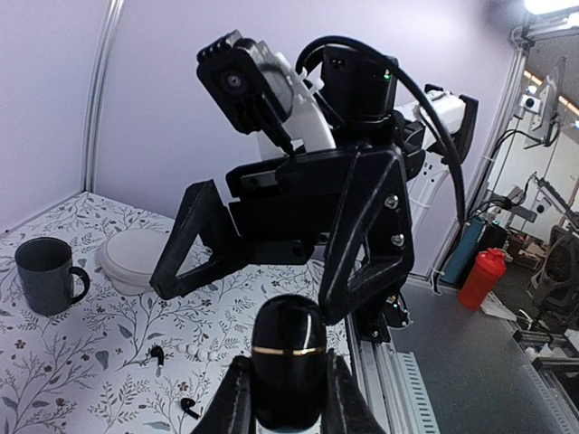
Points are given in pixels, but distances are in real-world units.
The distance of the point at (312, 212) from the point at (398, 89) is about 0.570 meters.
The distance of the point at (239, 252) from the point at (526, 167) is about 4.196 meters.
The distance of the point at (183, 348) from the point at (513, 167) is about 4.026 meters.
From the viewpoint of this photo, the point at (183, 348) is 0.389 meters away.
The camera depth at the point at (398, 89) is 0.624 meters.
